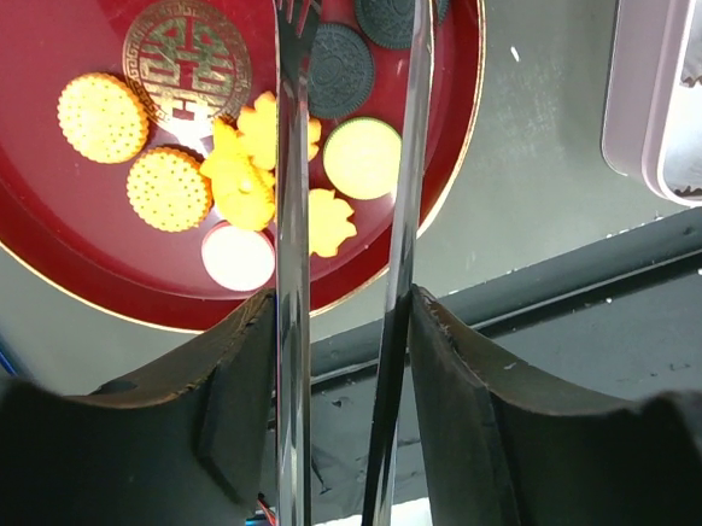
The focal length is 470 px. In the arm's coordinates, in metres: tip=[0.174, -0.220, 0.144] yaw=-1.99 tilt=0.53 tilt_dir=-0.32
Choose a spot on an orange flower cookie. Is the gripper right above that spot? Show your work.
Orange flower cookie: at (331, 229)
Spot straight below the gripper: (357, 199)
Error right in the picture ~ -0.014 m
Error up in the picture ~ -0.017 m
Picture right, in the arm's axes = (cos(yaw), sin(yaw)) = (cos(-1.99), sin(-1.99)) = (-0.407, -0.913)
Picture up, in the arm's axes = (-sin(yaw), cos(yaw)) = (0.913, -0.407)
Move = error right * picture right + error up * picture up = -0.014 * (-0.407, -0.913) + (-0.017) * (0.913, -0.407) = (-0.010, 0.020) m
New position = tip + move = (0.174, -0.220) + (-0.010, 0.020) = (0.164, -0.200) m
Distance to move = sqrt((-0.010)**2 + 0.020**2) = 0.022 m
Lined up (within 0.02 m)? 0.022 >= 0.02, so no
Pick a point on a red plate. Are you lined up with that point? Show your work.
Red plate: at (41, 18)
Spot straight below the gripper: (357, 199)
Error right in the picture ~ -0.168 m
Error up in the picture ~ 0.096 m
Picture right, in the arm's axes = (cos(yaw), sin(yaw)) = (cos(-1.99), sin(-1.99)) = (-0.407, -0.913)
Picture up, in the arm's axes = (-sin(yaw), cos(yaw)) = (0.913, -0.407)
Move = error right * picture right + error up * picture up = -0.168 * (-0.407, -0.913) + 0.096 * (0.913, -0.407) = (0.156, 0.114) m
New position = tip + move = (0.174, -0.220) + (0.156, 0.114) = (0.330, -0.106) m
Distance to move = sqrt(0.156**2 + 0.114**2) = 0.193 m
Lined up (within 0.02 m)? 0.193 >= 0.02, so no
